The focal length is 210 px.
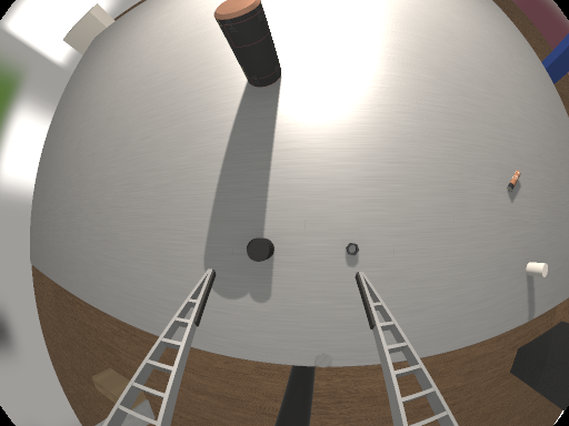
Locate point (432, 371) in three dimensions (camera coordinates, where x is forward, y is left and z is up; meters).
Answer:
(0.769, -0.846, -0.903)

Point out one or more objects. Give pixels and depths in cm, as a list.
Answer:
- cap (260, 250): 22.0 cm
- can (250, 40): 18.0 cm
- battery (512, 181): 18.4 cm
- nut (355, 252): 22.1 cm

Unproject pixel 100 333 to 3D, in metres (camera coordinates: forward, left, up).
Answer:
(1.174, 1.630, -1.069)

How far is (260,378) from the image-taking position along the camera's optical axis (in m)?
0.934

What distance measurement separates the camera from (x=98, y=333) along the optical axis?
46.47 inches

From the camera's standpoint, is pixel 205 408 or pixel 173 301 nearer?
pixel 173 301

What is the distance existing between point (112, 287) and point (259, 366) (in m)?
0.978

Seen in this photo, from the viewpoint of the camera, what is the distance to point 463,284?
7.70 inches

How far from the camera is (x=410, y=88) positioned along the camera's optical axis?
0.772ft

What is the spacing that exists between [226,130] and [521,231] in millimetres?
476

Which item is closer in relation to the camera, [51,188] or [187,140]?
[187,140]

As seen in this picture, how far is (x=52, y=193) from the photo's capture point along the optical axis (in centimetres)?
37.4

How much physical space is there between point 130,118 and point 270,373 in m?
1.246

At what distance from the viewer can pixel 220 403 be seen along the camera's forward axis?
947 mm

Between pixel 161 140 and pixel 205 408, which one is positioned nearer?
pixel 161 140

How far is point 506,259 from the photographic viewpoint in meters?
0.183

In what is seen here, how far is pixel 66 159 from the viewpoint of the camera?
1.221 feet

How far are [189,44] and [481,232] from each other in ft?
2.009
